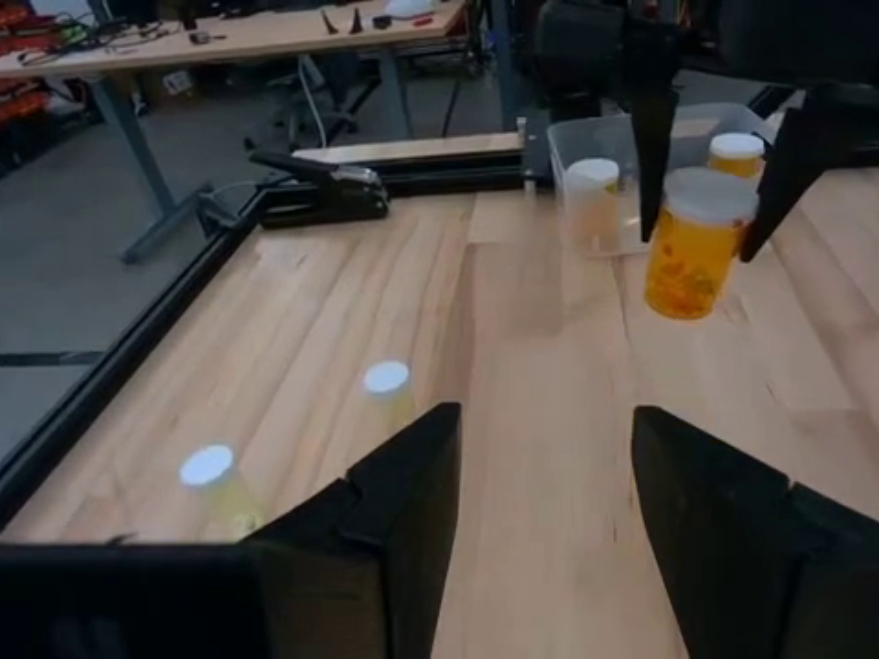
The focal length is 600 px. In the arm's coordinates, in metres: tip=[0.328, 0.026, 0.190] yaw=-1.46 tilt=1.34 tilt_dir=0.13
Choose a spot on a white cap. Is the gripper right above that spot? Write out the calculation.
White cap: pixel (709, 194)
Going straight down, the gripper lands: below the image
Error right in the image ≈ 0.083 m
Error up in the image ≈ 0.183 m
Image right, in the arm's axes = (cos(yaw), sin(yaw)) = (cos(-1.46), sin(-1.46)) = (0.111, -0.994)
Image up, in the arm's axes = (-sin(yaw), cos(yaw)) = (0.994, 0.111)
Move = error right × image right + error up × image up = 0.083 × (0.111, -0.994) + 0.183 × (0.994, 0.111) = (0.191, -0.062) m
Goal = tip + move = (0.328, 0.026) + (0.191, -0.062) = (0.519, -0.036) m
Distance to move = √(0.191² + (-0.062)²) = 0.201 m
Lined up (within 0.02 m)? 0.201 ≥ 0.02, so no
